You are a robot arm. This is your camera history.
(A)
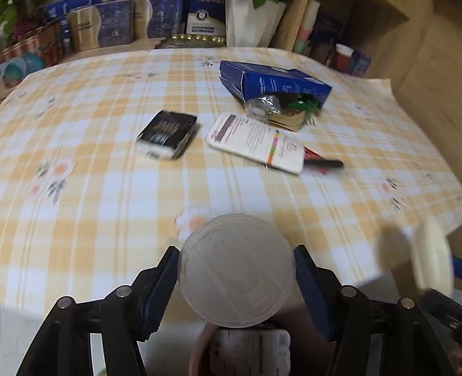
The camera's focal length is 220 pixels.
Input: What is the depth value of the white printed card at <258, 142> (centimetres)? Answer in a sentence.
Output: The white printed card at <258, 142> appears at a camera distance of 23.7 centimetres.
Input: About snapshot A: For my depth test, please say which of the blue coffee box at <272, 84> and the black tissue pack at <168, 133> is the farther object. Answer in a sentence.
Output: In terms of distance to the camera, between the blue coffee box at <272, 84> and the black tissue pack at <168, 133> the larger belongs to the blue coffee box.
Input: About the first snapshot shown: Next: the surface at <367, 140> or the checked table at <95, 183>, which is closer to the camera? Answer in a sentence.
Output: Of the surface at <367, 140> and the checked table at <95, 183>, the one in front from the camera's view is the checked table at <95, 183>.
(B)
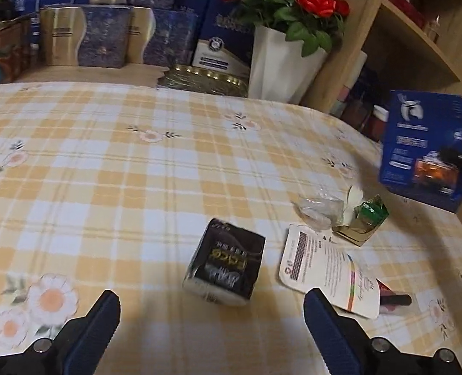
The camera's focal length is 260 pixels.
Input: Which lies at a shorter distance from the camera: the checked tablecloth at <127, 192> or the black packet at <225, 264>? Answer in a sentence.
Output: Comparing how far the checked tablecloth at <127, 192> and the black packet at <225, 264> are from the camera, the nearer is the black packet.
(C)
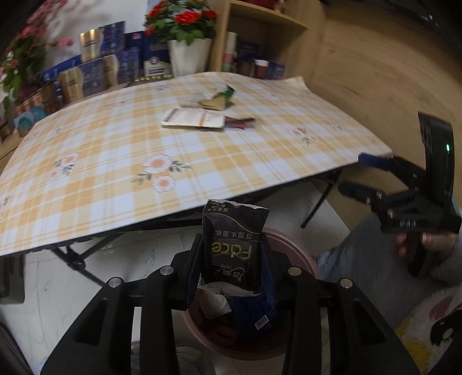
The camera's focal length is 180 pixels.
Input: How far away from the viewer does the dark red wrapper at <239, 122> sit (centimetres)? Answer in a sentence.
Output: The photo places the dark red wrapper at <239, 122> at a depth of 29.6 centimetres.
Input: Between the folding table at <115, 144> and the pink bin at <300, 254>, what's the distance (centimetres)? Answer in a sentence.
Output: The segment joining the folding table at <115, 144> and the pink bin at <300, 254> has a length of 39.4 centimetres.
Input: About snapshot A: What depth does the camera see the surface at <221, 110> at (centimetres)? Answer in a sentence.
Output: The photo places the surface at <221, 110> at a depth of 29.4 centimetres.
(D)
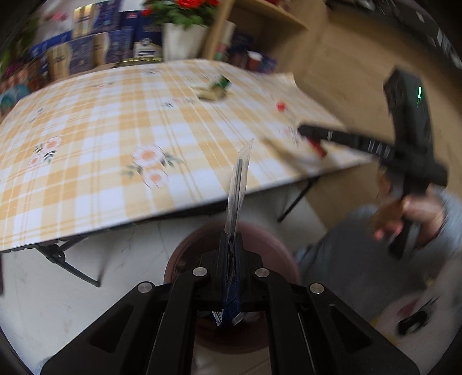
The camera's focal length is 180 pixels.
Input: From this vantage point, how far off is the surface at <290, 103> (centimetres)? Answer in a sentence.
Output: Along the camera's viewing axis, the surface at <290, 103> is 48.9 centimetres out.
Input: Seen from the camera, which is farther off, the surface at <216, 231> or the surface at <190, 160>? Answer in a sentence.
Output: In this photo, of the surface at <216, 231> and the surface at <190, 160>, the more distant one is the surface at <216, 231>.
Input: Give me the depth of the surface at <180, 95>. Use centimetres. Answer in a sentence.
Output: The camera sees the surface at <180, 95> at a depth of 31.4 centimetres.
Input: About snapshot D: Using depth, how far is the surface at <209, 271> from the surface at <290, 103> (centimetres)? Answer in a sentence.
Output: Between the surface at <209, 271> and the surface at <290, 103>, the distance is 55.5 centimetres.
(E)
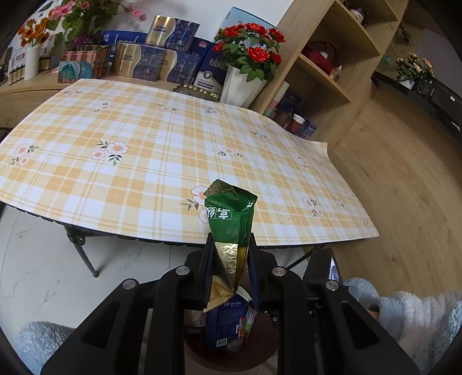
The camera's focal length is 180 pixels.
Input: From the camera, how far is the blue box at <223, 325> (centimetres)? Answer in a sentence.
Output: Looking through the camera, the blue box at <223, 325> is about 33.8 centimetres away.
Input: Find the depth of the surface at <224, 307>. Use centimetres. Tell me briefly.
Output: The surface at <224, 307> sits 35.7 centimetres from the camera.
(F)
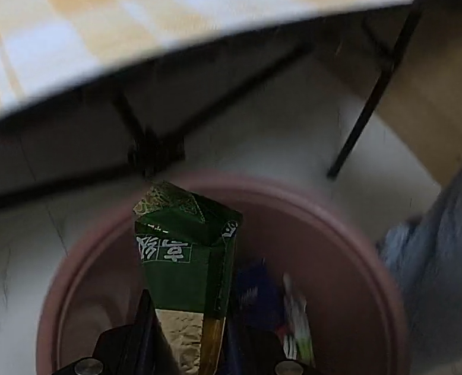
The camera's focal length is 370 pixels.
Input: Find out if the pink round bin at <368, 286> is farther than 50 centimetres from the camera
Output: No.
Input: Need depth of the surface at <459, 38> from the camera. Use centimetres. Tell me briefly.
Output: The surface at <459, 38> is at a depth of 60.7 centimetres.
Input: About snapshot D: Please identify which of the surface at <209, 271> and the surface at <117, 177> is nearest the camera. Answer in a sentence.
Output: Of the surface at <117, 177> and the surface at <209, 271>, the one nearer the lens is the surface at <209, 271>.
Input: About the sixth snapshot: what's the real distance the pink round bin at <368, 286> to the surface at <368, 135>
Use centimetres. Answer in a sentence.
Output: A straight line from the pink round bin at <368, 286> to the surface at <368, 135> would be 66.1 centimetres long.
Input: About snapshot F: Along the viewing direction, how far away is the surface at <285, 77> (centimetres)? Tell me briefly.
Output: The depth of the surface at <285, 77> is 90.8 centimetres.
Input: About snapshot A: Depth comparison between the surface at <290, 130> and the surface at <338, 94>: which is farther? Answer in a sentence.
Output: Of the two, the surface at <290, 130> and the surface at <338, 94>, the farther is the surface at <338, 94>.
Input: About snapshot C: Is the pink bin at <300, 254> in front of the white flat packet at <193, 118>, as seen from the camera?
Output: No.
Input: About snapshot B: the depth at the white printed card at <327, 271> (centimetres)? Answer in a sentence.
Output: Measured from the camera, the white printed card at <327, 271> is 21.3 centimetres away.
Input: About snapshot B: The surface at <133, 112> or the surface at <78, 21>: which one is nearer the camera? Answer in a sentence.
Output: Of the surface at <133, 112> and the surface at <78, 21>, nearest the camera position is the surface at <133, 112>.
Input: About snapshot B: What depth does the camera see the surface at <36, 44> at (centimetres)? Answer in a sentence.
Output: The camera sees the surface at <36, 44> at a depth of 48.1 centimetres.
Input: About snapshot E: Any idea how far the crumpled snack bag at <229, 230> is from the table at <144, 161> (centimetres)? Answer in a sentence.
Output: The distance separating the crumpled snack bag at <229, 230> and the table at <144, 161> is roughly 21.9 centimetres.
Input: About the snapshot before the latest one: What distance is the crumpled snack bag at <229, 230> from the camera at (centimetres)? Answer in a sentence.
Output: From the lens, the crumpled snack bag at <229, 230> is about 10.8 centimetres away.
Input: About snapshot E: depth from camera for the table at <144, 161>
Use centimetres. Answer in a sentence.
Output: The range from the camera to the table at <144, 161> is 26.2 centimetres.
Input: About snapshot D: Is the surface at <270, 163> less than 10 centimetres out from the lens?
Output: No.
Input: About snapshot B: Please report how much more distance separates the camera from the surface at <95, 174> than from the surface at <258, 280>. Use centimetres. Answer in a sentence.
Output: Along the optical axis, the surface at <95, 174> lies beyond the surface at <258, 280> by 3.2 centimetres.
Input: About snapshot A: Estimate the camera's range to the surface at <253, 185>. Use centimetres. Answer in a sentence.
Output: Measured from the camera, the surface at <253, 185> is 22.0 centimetres away.
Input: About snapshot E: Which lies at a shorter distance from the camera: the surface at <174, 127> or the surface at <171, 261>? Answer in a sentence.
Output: Looking at the surface at <174, 127> and the surface at <171, 261>, what sits nearer the lens is the surface at <174, 127>.
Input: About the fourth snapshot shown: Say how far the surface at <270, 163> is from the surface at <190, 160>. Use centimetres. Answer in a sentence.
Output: From the surface at <270, 163> to the surface at <190, 160> it is 11.6 centimetres.
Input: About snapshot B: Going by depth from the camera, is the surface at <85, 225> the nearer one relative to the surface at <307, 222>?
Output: Yes.
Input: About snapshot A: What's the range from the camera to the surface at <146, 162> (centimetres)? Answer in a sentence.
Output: The distance from the camera to the surface at <146, 162> is 21.4 centimetres.
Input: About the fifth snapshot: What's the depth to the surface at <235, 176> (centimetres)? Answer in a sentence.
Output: The distance between the lens and the surface at <235, 176> is 34.3 centimetres.
